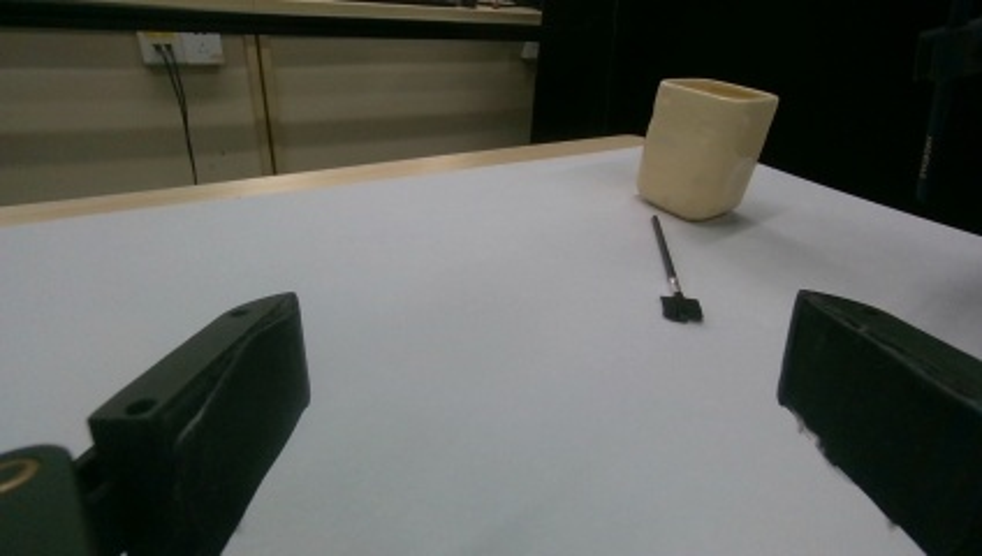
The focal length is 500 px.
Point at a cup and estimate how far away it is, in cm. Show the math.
Location: (705, 144)
Edges: (648, 135), (755, 163)
Apparent span = sqrt((755 - 648)**2 + (163 - 135)**2) = 111 px
True span ~ 9.8 cm
Distance = focal length * true span / apparent span = 500 * 9.8 / 111 = 44.1 cm
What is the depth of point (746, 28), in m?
1.110
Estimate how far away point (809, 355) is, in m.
0.077
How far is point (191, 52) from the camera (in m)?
1.186
